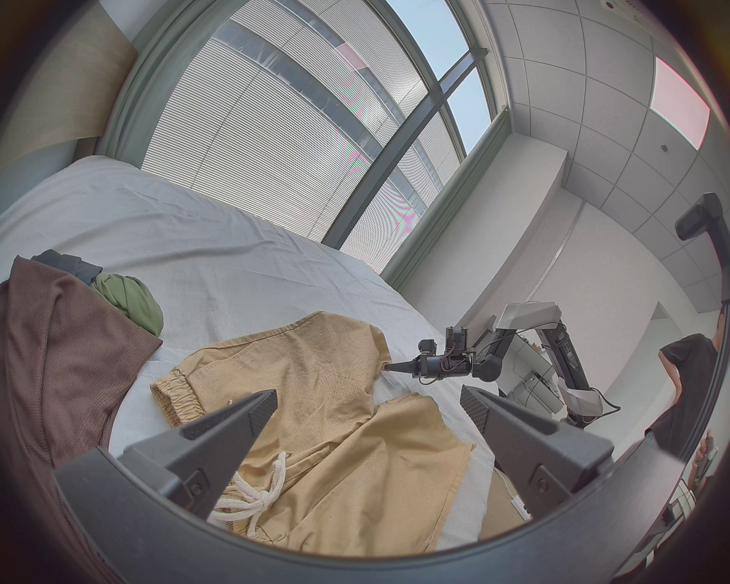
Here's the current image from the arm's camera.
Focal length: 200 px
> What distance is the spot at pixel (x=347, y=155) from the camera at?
From the lens, the spot at pixel (x=347, y=155) is about 1.24 metres away.
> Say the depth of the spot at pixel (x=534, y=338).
The distance from the camera to the spot at pixel (x=534, y=338) is 2.07 metres.
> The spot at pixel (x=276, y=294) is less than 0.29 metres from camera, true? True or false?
false
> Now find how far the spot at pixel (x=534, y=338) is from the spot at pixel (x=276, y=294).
Taking depth into account, the spot at pixel (x=276, y=294) and the spot at pixel (x=534, y=338) are 3.01 metres apart.
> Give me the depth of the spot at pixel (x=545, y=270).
In this image, the depth of the spot at pixel (x=545, y=270) is roughly 2.08 metres.
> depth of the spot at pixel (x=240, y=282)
The range from the camera to the spot at pixel (x=240, y=282) is 0.42 metres.
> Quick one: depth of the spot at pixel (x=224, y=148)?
By my estimate, the spot at pixel (x=224, y=148) is 0.75 metres from the camera.
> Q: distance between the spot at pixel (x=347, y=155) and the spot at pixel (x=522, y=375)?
The spot at pixel (x=347, y=155) and the spot at pixel (x=522, y=375) are 3.21 metres apart.
